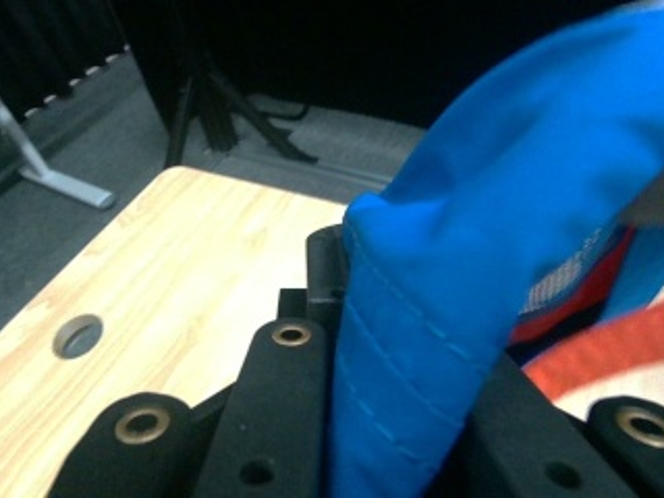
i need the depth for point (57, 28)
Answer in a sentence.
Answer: I'd estimate 2.0m.
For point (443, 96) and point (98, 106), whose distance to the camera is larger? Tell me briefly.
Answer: Point (98, 106).
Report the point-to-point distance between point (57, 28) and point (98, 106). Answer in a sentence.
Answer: I'd say 0.4m.
